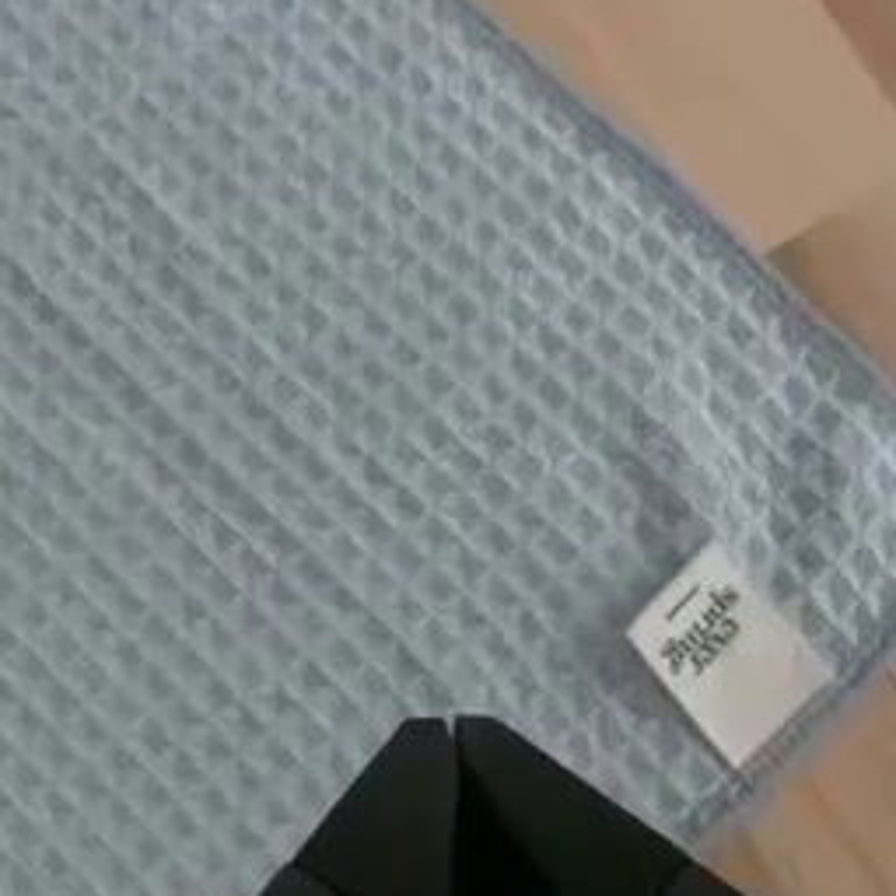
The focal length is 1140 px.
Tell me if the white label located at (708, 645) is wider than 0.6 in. yes
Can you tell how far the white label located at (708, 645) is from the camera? roughly 0.200 m
